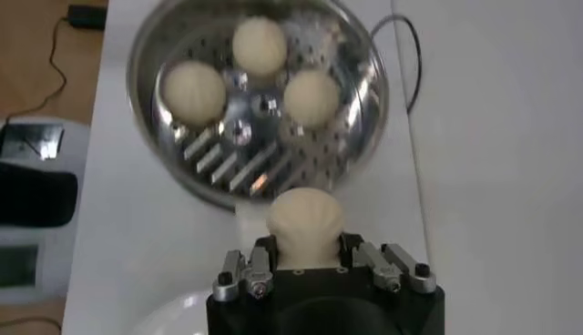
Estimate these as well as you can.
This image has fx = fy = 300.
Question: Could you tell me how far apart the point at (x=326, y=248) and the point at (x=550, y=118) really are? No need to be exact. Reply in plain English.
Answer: approx 29 inches

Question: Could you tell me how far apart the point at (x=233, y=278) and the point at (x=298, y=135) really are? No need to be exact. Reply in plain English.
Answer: approx 11 inches

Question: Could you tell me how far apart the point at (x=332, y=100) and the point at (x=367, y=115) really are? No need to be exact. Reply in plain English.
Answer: approx 2 inches

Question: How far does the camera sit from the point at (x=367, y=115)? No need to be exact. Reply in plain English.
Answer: 15 inches or so.

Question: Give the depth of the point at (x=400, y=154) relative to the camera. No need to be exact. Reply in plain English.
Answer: About 23 inches.

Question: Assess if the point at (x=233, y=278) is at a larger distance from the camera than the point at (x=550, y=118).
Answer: nope

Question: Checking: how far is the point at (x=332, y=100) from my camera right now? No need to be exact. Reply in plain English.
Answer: Its depth is about 15 inches.

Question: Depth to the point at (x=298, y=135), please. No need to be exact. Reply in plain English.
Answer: It's about 16 inches away.

